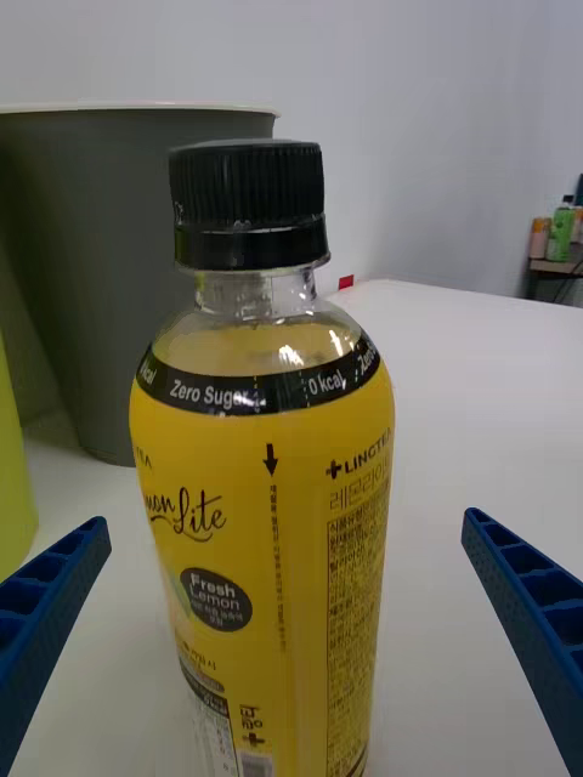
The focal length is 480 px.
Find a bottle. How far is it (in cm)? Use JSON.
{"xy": [260, 510], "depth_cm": 9.3}
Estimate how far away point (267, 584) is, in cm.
10.2
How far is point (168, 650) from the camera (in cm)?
22.0
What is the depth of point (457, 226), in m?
1.036
